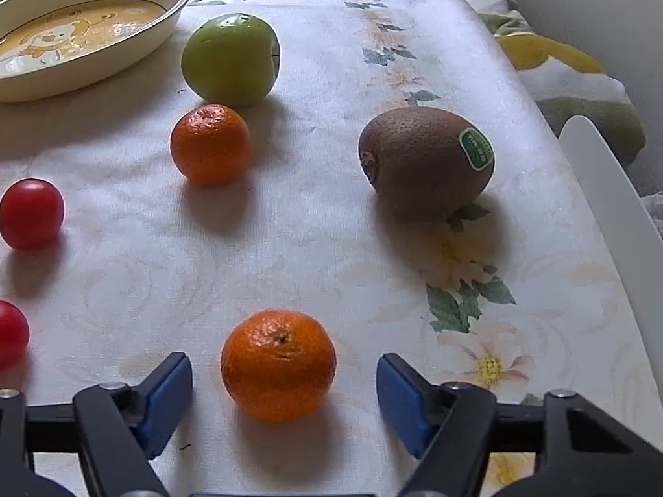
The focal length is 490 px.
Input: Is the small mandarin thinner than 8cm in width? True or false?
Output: true
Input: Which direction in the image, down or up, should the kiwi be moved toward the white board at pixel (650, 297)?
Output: down
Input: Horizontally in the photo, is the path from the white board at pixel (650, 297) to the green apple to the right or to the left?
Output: left
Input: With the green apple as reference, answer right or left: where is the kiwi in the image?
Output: right
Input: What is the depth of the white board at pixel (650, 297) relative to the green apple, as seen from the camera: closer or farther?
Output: closer
